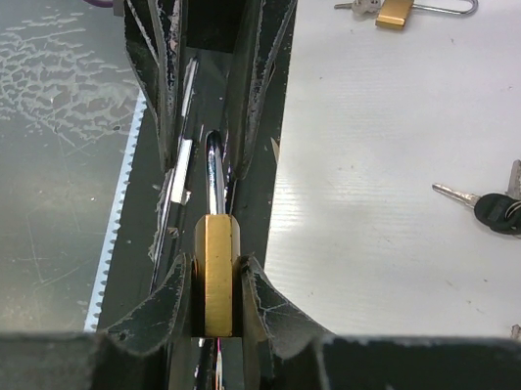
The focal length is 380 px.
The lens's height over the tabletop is 33.4 cm.
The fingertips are 19.3 cm off the tabletop.
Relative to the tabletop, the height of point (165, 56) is 23.4 cm.
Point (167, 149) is 21.9 cm above the tabletop.
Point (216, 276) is 22.2 cm above the tabletop.
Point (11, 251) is 0.0 cm above the tabletop.
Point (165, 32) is 23.7 cm above the tabletop.
